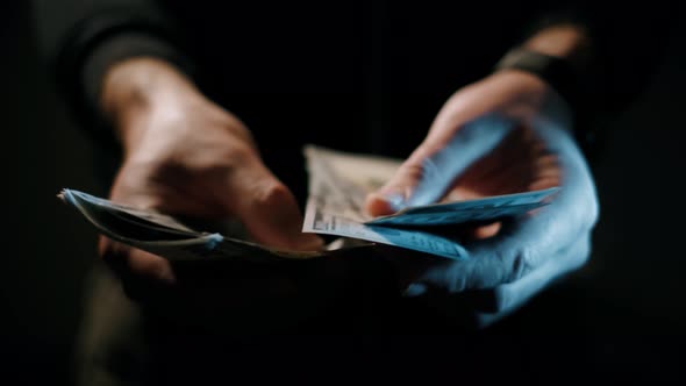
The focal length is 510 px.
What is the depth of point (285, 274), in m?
0.221
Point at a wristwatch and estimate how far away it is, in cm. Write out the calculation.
Pixel: (547, 72)
Opposite edges: (508, 51), (581, 91)
Apparent span = sqrt((581 - 508)**2 + (91 - 51)**2) = 83 px
True span ~ 4.4 cm
Depth = focal length * true span / apparent span = 510 * 4.4 / 83 = 27.0 cm
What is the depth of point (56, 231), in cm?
46.2
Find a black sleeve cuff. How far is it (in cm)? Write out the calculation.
Pixel: (105, 54)
Opposite edges: (68, 100), (159, 21)
Apparent span = sqrt((159 - 68)**2 + (100 - 21)**2) = 121 px
True span ~ 7.9 cm
Depth = focal length * true span / apparent span = 510 * 7.9 / 121 = 33.3 cm
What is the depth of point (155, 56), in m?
0.323
